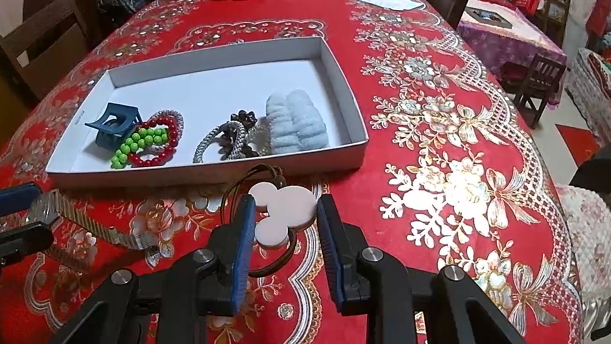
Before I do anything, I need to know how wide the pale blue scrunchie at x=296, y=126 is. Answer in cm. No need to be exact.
5 centimeters
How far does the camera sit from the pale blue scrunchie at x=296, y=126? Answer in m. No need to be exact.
0.23 meters
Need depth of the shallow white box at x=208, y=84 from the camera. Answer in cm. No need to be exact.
36 centimeters
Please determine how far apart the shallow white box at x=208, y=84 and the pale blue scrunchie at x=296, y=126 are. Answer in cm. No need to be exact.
18 centimeters
